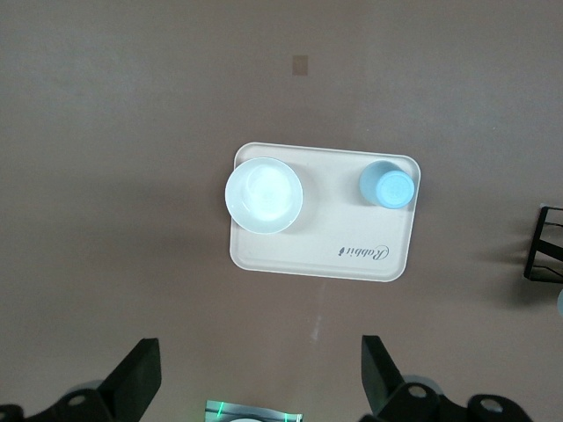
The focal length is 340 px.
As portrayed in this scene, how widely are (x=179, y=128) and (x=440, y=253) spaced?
0.495 m

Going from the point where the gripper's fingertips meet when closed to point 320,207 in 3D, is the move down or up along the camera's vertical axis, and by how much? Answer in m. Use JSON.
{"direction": "up", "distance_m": 0.074}

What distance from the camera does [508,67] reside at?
1.726ft

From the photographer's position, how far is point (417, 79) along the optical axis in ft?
1.752

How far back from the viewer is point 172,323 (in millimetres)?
637

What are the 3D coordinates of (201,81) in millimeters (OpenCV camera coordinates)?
(-132, -214, 544)

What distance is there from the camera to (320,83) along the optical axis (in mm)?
540

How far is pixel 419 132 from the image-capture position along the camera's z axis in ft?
1.809

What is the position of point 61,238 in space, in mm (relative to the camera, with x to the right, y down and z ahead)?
(-402, 43, 608)

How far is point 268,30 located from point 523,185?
487 millimetres

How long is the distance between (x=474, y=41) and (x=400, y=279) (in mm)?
400

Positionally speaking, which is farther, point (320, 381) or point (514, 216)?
point (320, 381)

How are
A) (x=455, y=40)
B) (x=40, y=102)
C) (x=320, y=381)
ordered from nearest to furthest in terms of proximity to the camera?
(x=455, y=40), (x=40, y=102), (x=320, y=381)

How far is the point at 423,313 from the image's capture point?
61.8 cm

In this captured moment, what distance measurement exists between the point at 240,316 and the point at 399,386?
21.58 inches

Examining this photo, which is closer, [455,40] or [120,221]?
[455,40]

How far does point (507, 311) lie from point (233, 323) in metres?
0.500

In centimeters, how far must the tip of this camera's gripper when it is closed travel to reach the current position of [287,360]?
52.9

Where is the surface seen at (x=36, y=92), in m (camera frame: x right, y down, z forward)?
(-0.408, -0.201, 0.556)

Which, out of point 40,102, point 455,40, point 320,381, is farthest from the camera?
point 320,381

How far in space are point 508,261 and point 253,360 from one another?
49.7 cm

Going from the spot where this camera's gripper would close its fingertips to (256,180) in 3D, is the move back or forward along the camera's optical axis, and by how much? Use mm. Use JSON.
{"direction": "forward", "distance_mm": 393}

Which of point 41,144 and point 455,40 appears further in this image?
point 41,144

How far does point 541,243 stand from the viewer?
56.7cm

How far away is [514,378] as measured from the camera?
2.101ft

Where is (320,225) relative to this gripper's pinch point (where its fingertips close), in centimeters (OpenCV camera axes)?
(7.3, -4.4, 42.4)

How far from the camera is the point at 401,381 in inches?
4.54
